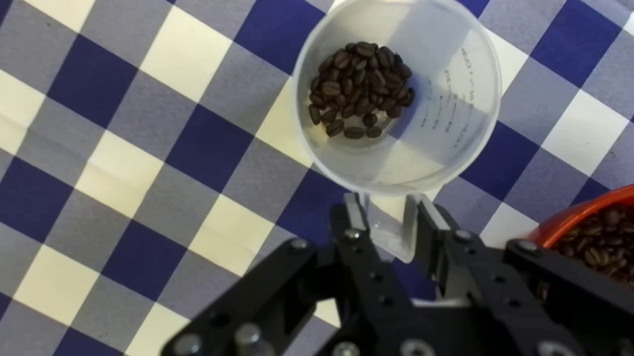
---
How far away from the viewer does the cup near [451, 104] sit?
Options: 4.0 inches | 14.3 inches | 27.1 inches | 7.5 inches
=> 7.5 inches
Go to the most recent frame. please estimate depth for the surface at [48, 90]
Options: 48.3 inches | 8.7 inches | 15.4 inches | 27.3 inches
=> 8.7 inches
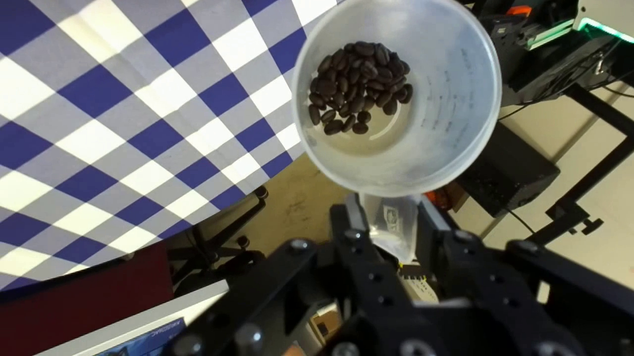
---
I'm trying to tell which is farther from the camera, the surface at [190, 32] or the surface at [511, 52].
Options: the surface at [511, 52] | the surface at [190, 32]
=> the surface at [511, 52]
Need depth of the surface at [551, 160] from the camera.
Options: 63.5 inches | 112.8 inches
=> 63.5 inches
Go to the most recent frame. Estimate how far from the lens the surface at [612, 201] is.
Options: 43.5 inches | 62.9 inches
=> 62.9 inches
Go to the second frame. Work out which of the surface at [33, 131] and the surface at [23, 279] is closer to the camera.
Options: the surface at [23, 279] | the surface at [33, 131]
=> the surface at [33, 131]
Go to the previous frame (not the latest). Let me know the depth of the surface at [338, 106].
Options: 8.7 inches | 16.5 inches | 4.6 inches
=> 8.7 inches
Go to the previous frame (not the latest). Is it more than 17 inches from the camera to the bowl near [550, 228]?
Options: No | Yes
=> No
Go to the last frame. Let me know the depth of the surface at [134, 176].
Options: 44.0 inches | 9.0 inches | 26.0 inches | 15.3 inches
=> 15.3 inches
